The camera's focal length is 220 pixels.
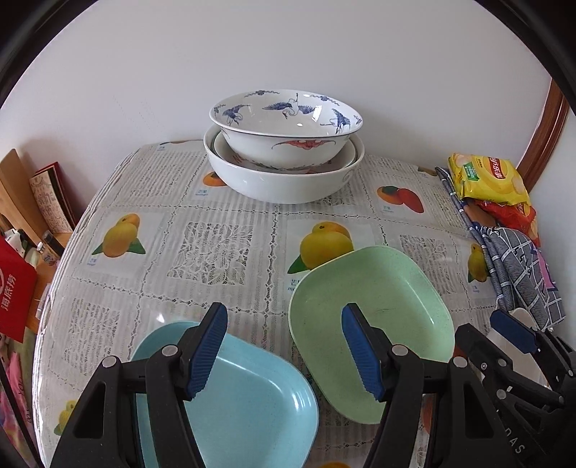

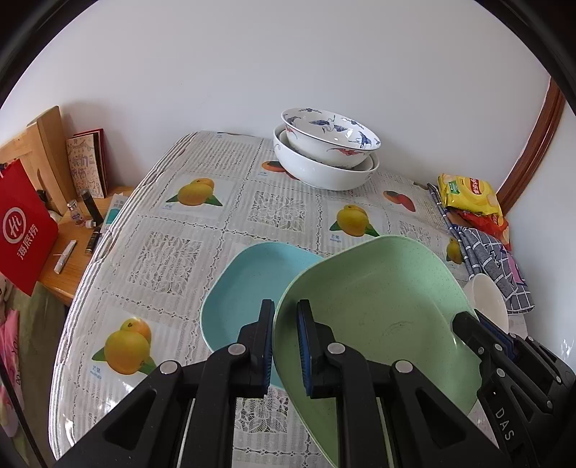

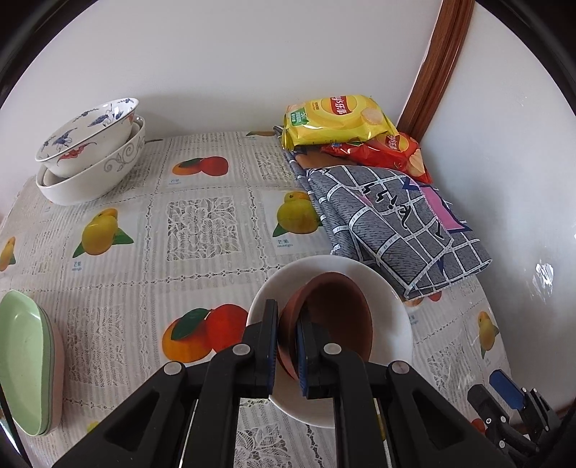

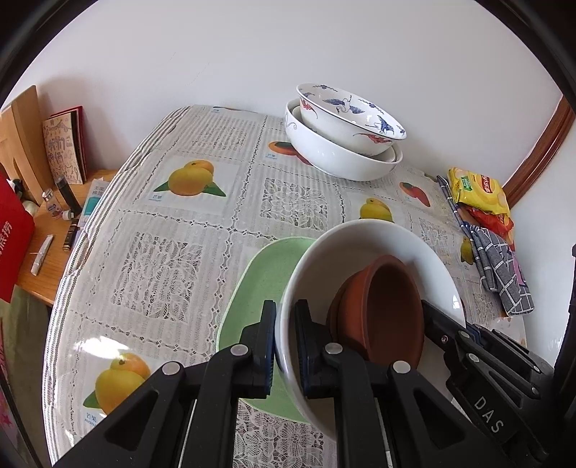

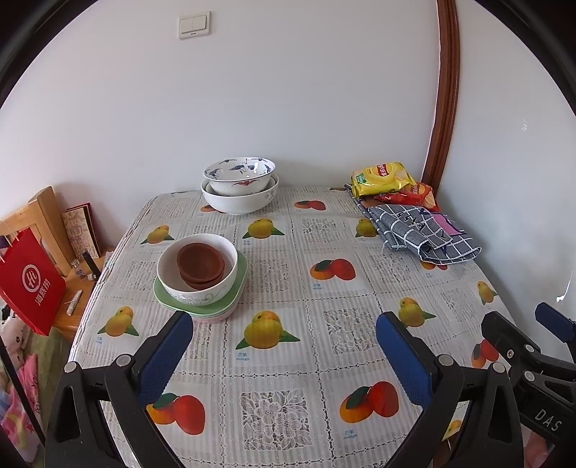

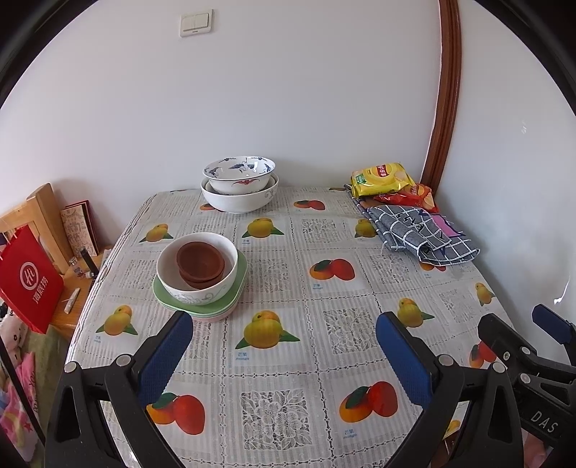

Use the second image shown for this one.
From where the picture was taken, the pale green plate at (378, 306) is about 5.6 inches away.
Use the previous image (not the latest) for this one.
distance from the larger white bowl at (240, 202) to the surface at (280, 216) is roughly 4.1 inches
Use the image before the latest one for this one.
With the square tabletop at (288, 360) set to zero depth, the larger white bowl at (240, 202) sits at 8.0 inches.
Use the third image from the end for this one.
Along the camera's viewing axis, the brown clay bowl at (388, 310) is 4.8 inches out.
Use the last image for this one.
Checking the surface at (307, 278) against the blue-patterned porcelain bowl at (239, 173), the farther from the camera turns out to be the blue-patterned porcelain bowl at (239, 173).
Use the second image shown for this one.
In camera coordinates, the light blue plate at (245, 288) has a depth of 9.1 inches.
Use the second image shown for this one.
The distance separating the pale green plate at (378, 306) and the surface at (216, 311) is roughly 5.7 inches.
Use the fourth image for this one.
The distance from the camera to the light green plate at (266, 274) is 6.7 inches.
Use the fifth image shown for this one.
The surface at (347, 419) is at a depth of 8.0 inches.
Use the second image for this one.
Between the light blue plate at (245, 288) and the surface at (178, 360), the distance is 4.1 inches.
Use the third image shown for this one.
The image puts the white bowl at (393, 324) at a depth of 6.0 inches.
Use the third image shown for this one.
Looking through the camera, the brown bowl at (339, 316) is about 4.9 inches away.
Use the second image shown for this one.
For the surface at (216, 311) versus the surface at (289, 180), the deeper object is the surface at (289, 180).
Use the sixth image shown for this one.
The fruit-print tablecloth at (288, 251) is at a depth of 17.1 inches.
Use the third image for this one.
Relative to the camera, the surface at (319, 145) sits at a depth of 13.9 inches.
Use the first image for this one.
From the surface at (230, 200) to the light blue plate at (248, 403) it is 8.7 inches.
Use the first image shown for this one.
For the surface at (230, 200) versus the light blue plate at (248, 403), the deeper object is the surface at (230, 200).
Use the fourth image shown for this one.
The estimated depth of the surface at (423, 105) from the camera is 13.1 inches.
